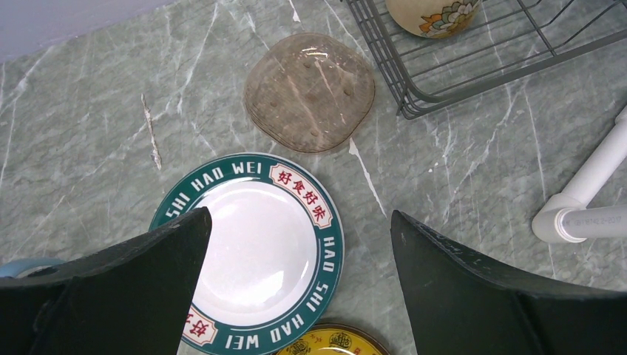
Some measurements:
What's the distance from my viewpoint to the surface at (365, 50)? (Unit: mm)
401

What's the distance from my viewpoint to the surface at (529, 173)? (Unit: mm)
359

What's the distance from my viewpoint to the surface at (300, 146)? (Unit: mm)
375

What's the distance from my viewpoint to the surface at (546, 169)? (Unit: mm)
359

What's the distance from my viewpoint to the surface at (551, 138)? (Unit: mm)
367

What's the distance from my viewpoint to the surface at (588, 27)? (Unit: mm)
395

